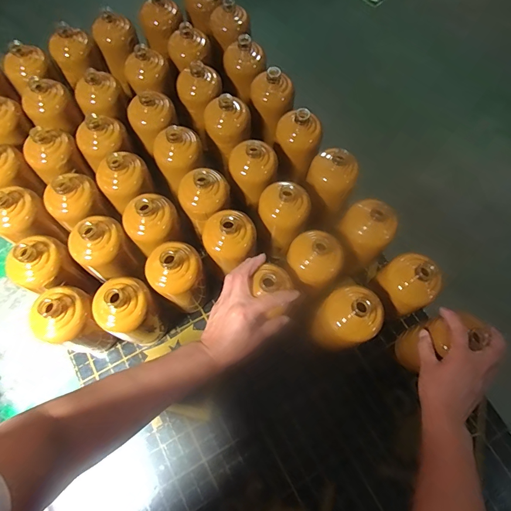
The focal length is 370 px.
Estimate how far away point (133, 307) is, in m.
0.544
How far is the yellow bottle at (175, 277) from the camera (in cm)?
59.7
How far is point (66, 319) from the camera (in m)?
0.530
